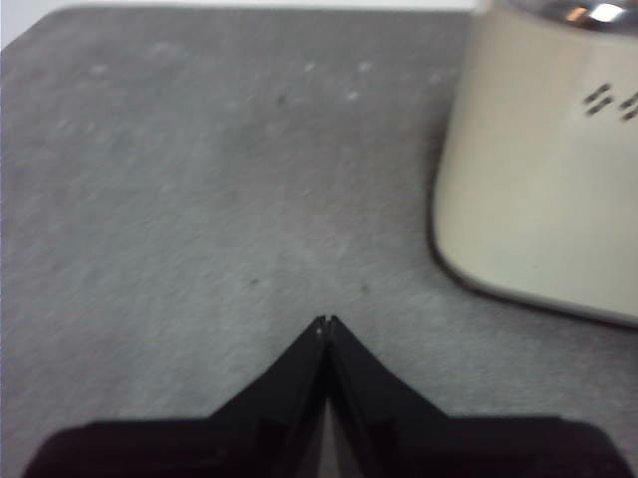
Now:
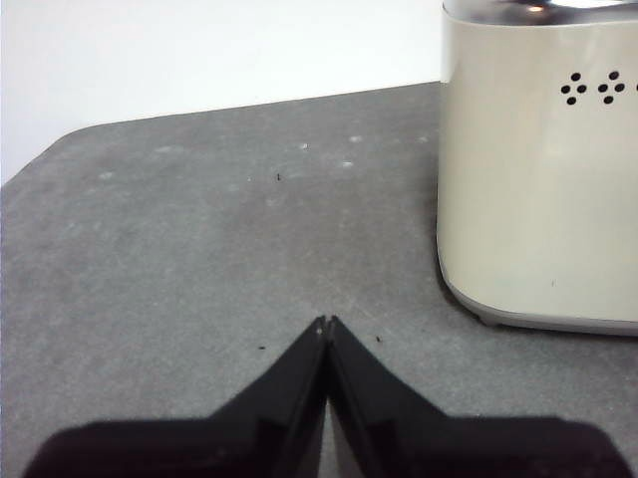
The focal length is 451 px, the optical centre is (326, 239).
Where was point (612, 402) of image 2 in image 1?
[564, 374]
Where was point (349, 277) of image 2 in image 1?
[343, 222]
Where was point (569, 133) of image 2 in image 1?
[587, 136]
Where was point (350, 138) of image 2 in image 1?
[359, 66]
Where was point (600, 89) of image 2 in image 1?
[628, 100]
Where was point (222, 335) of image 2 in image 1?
[217, 264]
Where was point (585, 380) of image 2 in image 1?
[544, 352]
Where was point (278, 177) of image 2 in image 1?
[281, 100]
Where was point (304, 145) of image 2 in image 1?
[311, 66]
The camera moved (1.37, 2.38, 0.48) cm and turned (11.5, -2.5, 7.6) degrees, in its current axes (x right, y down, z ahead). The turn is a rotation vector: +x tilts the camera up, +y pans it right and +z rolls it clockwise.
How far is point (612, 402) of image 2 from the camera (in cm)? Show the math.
Same point in image 1: (564, 374)
Lens distortion: small
Without the rotation = (564, 374) rotated by (-11.5, 2.5, -7.6) degrees = (634, 446)
Parallax in y = 446 - 402 = 44 px
Pixels from centre = 446 - 239 = 207 px
Depth = (focal length * move down - pixels from centre * move ahead) / parallax = (451 * 2.38 - 207 * 0.48) / 44 = (1073.38 - 99.36) / 44 = 974.02 / 44 = 22.1 cm
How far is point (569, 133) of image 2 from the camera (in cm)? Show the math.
Same point in image 1: (587, 136)
Lens distortion: small
Without the rotation = (587, 136) rotated by (-11.5, 2.5, -7.6) degrees = (595, 192)
Parallax in y = 192 - 133 = 59 px
Pixels from centre = 192 - 239 = -47 px
Depth = (focal length * move down - pixels from centre * move ahead) / parallax = (451 * 2.38 - (-47) * 0.48) / 59 = (1073.38 - (-22.56)) / 59 = 1095.94 / 59 = 18.6 cm
